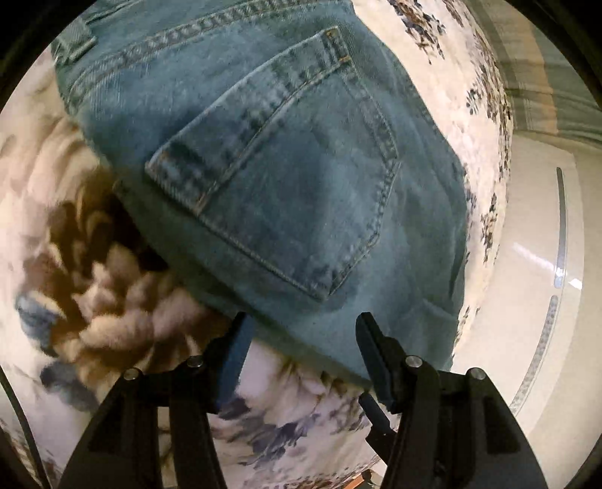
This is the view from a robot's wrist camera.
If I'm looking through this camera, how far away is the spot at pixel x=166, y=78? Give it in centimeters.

Roughly 6.4 cm.

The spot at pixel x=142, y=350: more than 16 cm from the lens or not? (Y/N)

N

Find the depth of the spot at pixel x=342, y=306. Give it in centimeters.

I'd say 17.3 cm.

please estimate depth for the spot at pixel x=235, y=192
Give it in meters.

Close to 0.104 m.

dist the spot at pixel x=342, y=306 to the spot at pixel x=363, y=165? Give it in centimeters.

Around 10.6 cm, point to point.

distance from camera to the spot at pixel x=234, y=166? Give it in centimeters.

It's roughly 9.9 cm from the lens.

